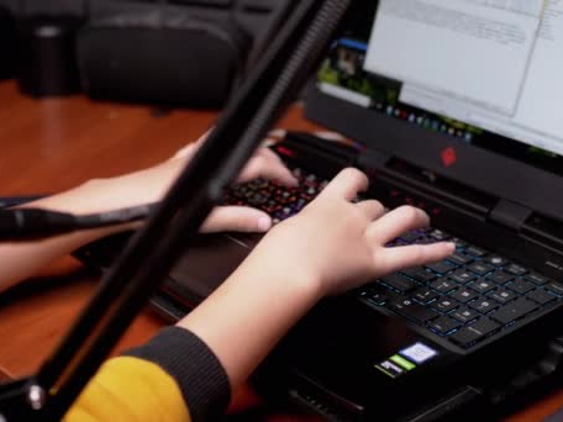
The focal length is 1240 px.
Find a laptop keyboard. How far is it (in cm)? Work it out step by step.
Location: (437, 286)
Edges: (230, 190), (531, 316)
Size in the image = √((531 − 230)² + (316 − 190)²) = 326 px
Real size ≈ 29.7 cm
Depth = focal length × real size ÷ size in the image = 1240 × 29.7 ÷ 326 = 113.0 cm
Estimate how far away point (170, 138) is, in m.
1.538
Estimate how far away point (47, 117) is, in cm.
158.8
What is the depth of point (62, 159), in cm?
146.6
